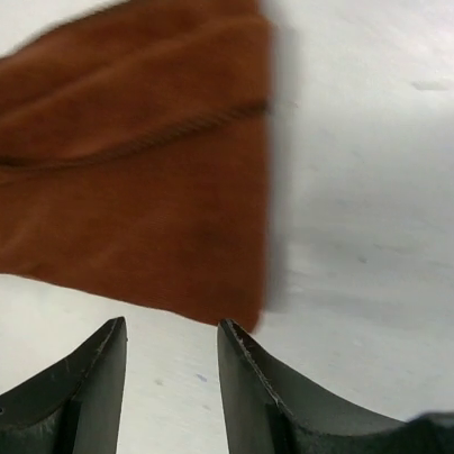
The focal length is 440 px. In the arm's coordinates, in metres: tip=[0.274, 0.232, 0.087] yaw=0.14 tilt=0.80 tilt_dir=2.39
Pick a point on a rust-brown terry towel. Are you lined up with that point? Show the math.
Rust-brown terry towel: pixel (90, 160)
Going straight down, the gripper lands at: (245, 285)
Gap right in the picture ≈ -0.084 m
Gap up in the picture ≈ 0.053 m
Picture right, in the arm's axes = (cos(yaw), sin(yaw)) = (cos(0.14), sin(0.14)) = (0.990, 0.140)
Picture up, in the arm's axes = (-sin(yaw), cos(yaw)) = (-0.140, 0.990)
Move = gap right × picture right + gap up × picture up = -0.084 × (0.990, 0.140) + 0.053 × (-0.140, 0.990) = (-0.091, 0.041) m
Goal = tip + move = (0.274, 0.232) + (-0.091, 0.041) = (0.183, 0.273) m
Length of the move = √((-0.091)² + 0.041²) = 0.100 m
Lined up (within 0.02 m)? 0.100 ≥ 0.02, so no
